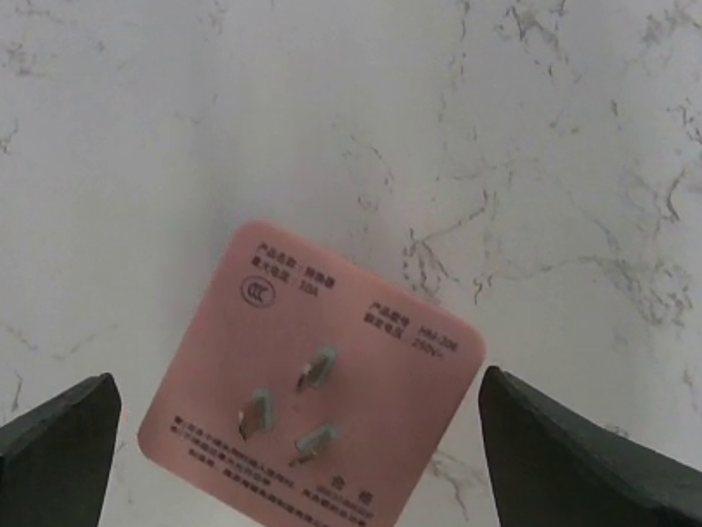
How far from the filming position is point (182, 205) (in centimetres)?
21.0

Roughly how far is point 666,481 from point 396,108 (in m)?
0.146

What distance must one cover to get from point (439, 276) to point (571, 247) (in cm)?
3.8

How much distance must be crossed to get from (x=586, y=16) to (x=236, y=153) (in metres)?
0.111

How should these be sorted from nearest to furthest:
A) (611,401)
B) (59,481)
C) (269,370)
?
(59,481) < (269,370) < (611,401)

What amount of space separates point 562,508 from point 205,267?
0.138 m

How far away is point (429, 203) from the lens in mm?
205

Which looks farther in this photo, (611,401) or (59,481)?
(611,401)

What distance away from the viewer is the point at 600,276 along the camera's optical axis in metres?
0.200

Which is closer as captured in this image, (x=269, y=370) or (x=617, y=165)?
(x=269, y=370)

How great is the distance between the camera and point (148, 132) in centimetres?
21.3

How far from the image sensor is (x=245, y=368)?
0.467 feet

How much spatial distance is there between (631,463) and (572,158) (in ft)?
0.422

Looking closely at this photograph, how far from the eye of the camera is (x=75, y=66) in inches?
8.53

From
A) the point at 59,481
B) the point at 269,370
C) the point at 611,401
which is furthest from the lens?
the point at 611,401

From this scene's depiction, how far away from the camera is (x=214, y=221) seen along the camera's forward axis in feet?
0.687

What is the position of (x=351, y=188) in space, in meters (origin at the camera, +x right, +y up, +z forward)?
(0.000, 0.022, 0.207)

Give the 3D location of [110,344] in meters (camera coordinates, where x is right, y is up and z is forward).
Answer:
(-0.076, -0.025, 0.209)

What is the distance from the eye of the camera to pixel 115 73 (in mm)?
216

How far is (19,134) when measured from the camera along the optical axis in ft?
0.710

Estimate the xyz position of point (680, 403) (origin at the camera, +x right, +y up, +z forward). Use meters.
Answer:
(0.093, -0.040, 0.195)

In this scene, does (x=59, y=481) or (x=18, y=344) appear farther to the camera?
(x=18, y=344)

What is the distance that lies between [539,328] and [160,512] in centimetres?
12.8
